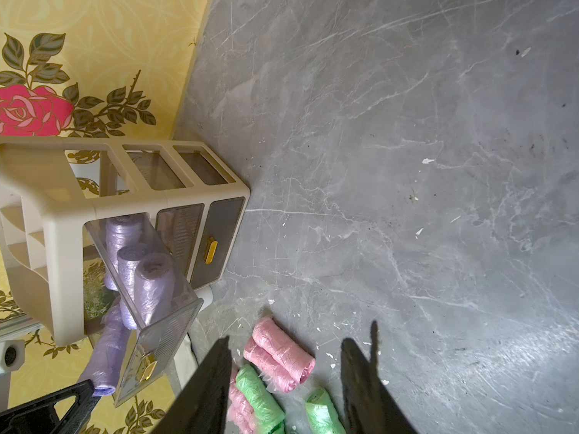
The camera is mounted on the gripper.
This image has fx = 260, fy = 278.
<question>Horizontally in the camera view, the space between the pink roll at <269, 335> and the purple roll at <106, 359> lies on which side of the purple roll at <106, 359>, left or right?</question>
<answer>Right</answer>
<question>Which arrow key, right or left, moves a cursor on this image from the green roll at <269, 413> toward the purple roll at <106, 359>?</question>
<answer>Left</answer>
